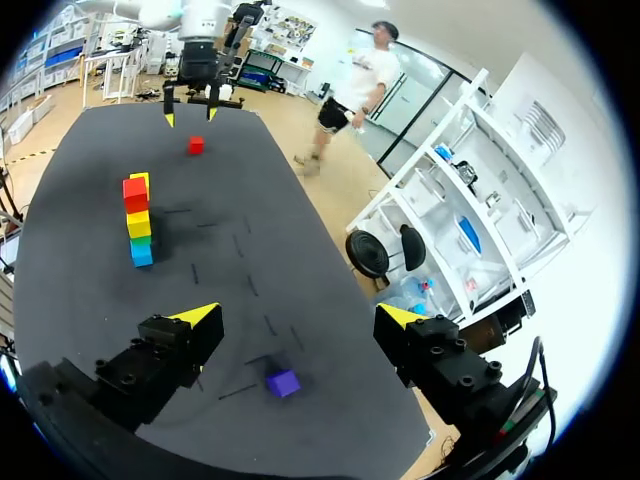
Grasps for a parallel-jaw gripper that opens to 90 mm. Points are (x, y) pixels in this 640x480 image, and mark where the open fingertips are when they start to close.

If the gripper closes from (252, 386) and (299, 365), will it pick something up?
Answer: Yes

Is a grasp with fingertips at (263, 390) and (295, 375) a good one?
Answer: Yes

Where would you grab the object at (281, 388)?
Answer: [[260, 390], [298, 373]]

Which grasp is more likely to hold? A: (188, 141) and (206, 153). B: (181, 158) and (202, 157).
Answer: A

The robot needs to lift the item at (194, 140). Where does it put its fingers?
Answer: [[184, 148], [205, 147]]

